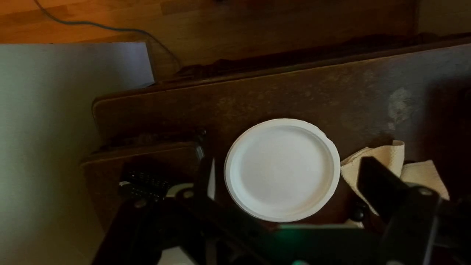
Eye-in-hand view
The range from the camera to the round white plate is 61.9 cm.
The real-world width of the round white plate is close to 25.5 cm.
